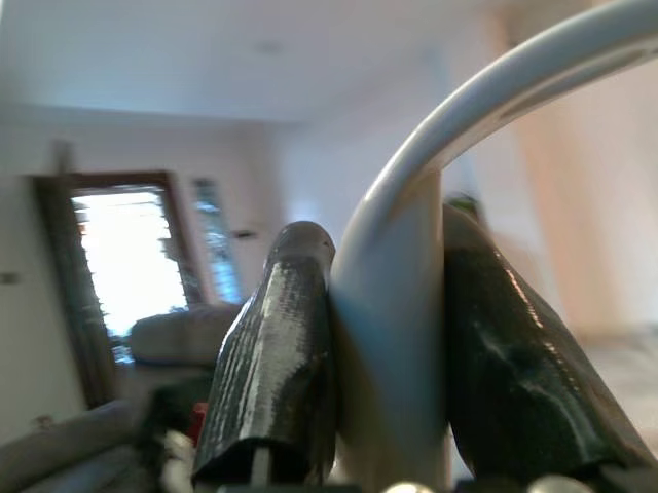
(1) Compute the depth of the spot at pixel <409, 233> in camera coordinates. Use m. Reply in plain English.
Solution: The distance from the camera to the spot at pixel <409, 233> is 0.062 m.
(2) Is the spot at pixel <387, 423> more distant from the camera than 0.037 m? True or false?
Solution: True.
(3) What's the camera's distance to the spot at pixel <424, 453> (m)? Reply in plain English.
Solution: In camera coordinates, the spot at pixel <424, 453> has a depth of 0.069 m.
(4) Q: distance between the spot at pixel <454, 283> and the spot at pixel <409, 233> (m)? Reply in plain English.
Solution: The spot at pixel <409, 233> lies at a distance from the spot at pixel <454, 283> of about 0.011 m.
